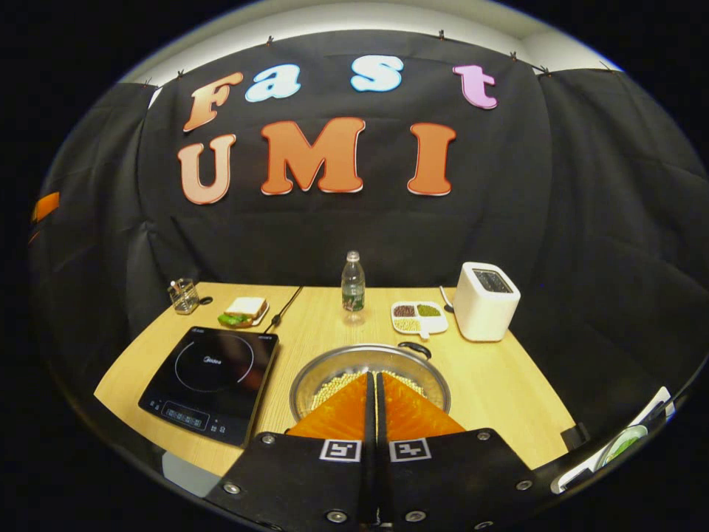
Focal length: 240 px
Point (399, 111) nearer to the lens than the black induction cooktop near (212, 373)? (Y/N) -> N.
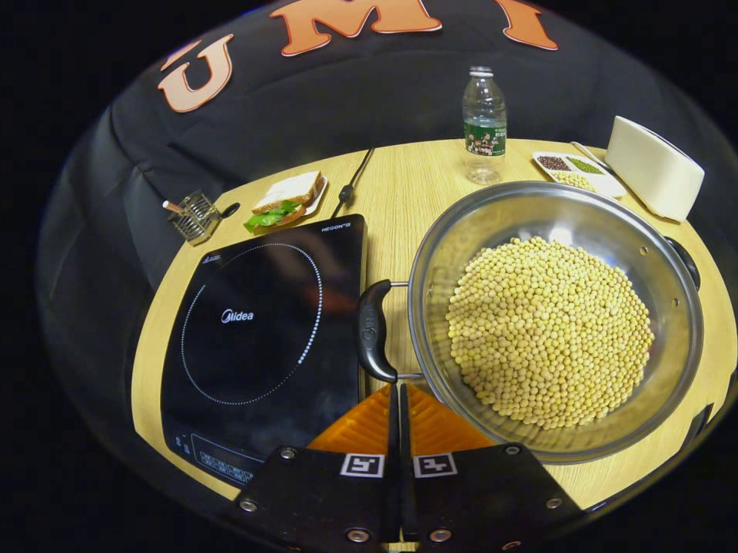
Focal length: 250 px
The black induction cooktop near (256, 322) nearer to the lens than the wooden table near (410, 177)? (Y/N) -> Y.
